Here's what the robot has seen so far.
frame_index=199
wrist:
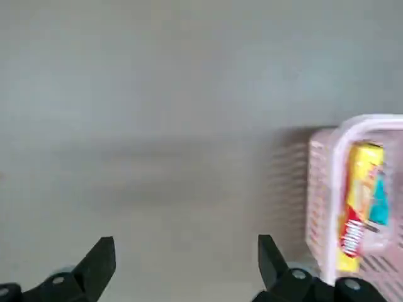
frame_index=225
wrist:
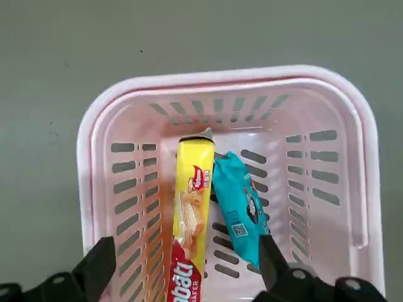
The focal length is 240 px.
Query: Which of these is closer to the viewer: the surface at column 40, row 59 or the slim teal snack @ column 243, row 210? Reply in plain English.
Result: The slim teal snack @ column 243, row 210 is closer to the camera.
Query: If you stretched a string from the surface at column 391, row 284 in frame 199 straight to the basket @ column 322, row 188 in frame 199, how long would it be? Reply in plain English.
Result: That's roughly 20.6 cm.
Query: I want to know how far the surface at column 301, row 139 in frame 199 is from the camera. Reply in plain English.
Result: Maybe 44.0 cm.
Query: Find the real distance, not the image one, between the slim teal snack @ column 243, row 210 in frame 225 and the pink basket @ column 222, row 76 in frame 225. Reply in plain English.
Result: 15.6 cm or so.
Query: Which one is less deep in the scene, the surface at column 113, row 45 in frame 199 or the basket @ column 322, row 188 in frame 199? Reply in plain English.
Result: The basket @ column 322, row 188 in frame 199 is in front.
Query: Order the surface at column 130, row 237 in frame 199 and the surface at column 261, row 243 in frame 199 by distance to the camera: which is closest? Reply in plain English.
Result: The surface at column 261, row 243 in frame 199 is the nearer one.
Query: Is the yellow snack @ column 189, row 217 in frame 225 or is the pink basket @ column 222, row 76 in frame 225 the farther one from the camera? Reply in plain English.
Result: I'd go with the yellow snack.
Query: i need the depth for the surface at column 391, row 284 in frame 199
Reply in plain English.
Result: Roughly 37.7 cm.
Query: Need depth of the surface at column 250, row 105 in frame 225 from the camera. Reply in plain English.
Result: The depth is 20.4 cm.
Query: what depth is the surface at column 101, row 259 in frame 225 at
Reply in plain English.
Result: That's 12.3 cm.
